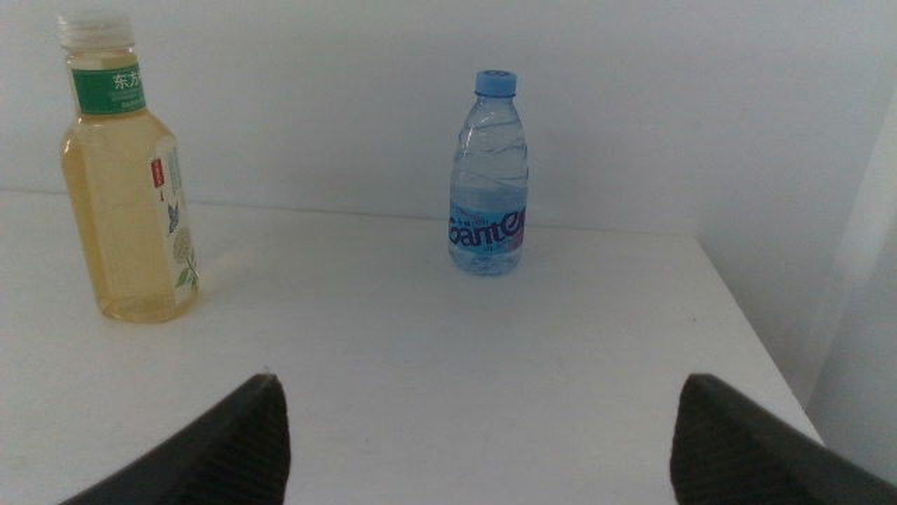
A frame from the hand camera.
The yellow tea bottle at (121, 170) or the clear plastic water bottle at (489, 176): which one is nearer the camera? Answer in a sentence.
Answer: Pretty sure it's the yellow tea bottle.
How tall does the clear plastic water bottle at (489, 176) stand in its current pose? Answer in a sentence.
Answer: I'd say 16.3 centimetres.
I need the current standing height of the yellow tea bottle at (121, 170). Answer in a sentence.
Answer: It's 20.2 centimetres tall.
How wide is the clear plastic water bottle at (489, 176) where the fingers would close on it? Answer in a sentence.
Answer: I'd say 6.0 centimetres.
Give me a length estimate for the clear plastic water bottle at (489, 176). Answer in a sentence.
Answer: I make the clear plastic water bottle at (489, 176) about 16.8 centimetres.
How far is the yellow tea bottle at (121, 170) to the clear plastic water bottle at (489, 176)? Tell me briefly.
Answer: 26.0 centimetres
